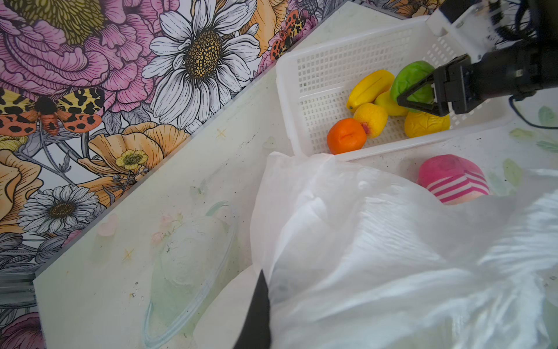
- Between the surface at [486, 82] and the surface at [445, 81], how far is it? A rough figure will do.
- Measured in 3D, the distance from the surface at [445, 81] to the surface at [486, 82] is 4 cm.
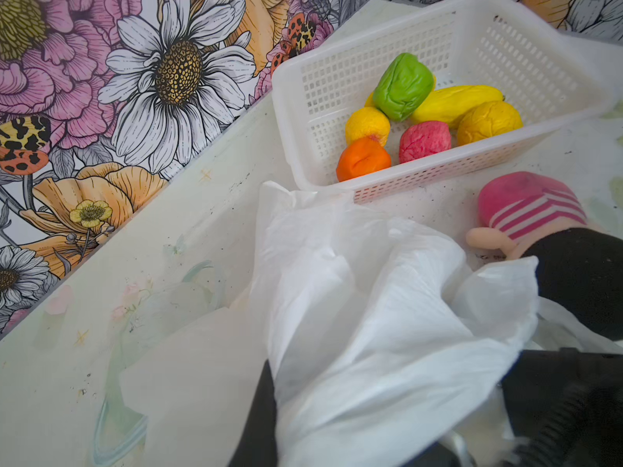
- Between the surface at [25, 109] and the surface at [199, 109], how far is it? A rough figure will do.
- Measured in 3D, the distance from the surface at [199, 109] to the surface at [25, 109] is 26 cm.
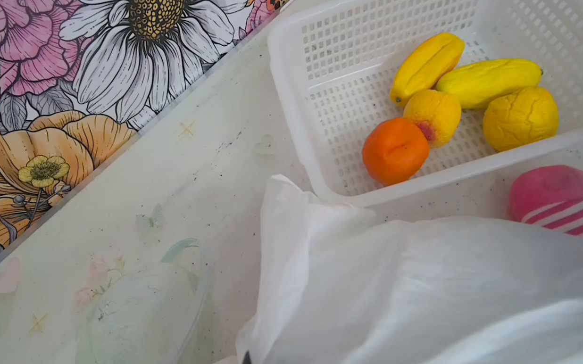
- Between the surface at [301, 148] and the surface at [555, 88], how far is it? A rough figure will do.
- Measured in 3D, the distance from the surface at [555, 88] to the surface at [301, 148] is 33 cm.
